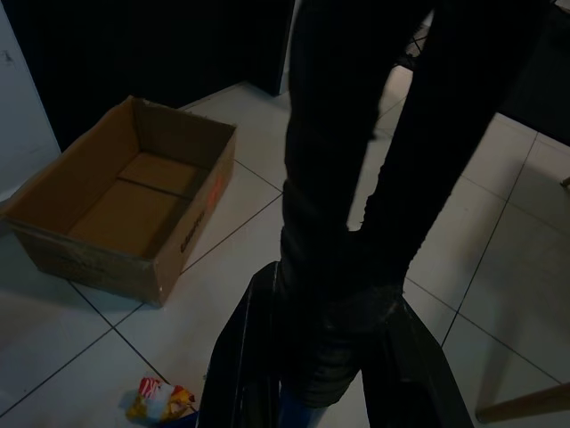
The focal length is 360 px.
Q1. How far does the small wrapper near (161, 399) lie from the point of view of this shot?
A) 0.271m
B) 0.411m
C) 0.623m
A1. C

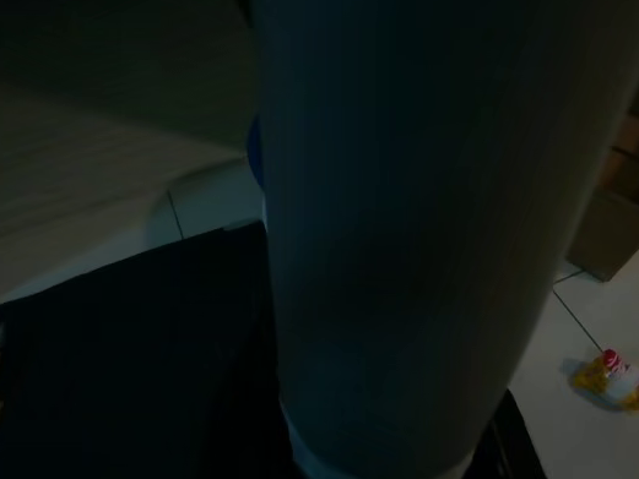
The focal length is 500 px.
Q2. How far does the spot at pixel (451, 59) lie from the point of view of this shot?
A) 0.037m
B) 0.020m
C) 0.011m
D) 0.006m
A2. A

